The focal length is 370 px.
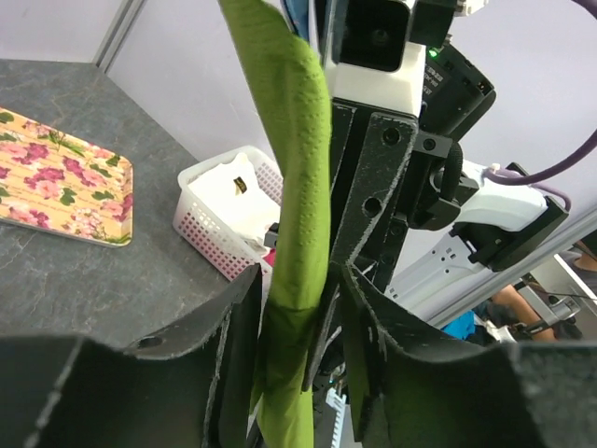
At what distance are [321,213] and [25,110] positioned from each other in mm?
681

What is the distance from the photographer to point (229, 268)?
25.07 inches

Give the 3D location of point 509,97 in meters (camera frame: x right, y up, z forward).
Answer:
(0.397, 0.246, 0.698)

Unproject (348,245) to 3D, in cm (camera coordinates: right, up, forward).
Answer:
(1.9, -0.9, 16.1)

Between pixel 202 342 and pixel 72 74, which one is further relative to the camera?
pixel 72 74

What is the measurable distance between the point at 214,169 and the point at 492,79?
0.55 meters

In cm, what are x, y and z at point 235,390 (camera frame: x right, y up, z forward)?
(-1.7, -4.1, 9.1)

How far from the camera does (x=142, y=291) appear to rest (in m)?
0.52

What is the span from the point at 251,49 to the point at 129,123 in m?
0.76

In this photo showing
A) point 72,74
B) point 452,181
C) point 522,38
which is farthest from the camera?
point 72,74

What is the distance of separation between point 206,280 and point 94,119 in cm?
38.6

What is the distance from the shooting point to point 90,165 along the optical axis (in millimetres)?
601

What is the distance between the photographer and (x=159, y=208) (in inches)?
25.81

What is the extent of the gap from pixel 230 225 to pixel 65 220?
0.25 m

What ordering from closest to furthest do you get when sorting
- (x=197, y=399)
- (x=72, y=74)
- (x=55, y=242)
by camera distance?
1. (x=197, y=399)
2. (x=55, y=242)
3. (x=72, y=74)

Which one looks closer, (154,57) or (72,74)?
(72,74)

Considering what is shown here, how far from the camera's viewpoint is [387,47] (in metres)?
0.16

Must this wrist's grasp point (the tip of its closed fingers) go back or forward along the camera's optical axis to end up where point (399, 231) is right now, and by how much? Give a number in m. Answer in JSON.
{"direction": "forward", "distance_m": 0.053}

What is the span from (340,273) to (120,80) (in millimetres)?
928

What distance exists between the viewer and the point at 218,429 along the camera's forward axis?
0.07 metres

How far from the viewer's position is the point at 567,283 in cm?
91.2

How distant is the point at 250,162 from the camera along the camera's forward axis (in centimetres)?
80.4

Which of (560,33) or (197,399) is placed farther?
(560,33)

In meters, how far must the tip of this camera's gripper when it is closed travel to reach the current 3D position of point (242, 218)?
0.56

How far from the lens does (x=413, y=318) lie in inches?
3.50

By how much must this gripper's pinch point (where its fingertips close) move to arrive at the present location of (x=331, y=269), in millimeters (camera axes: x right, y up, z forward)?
(13, 0, 4)

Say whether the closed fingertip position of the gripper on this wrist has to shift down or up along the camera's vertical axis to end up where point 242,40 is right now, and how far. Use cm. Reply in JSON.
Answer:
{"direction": "up", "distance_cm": 7.5}
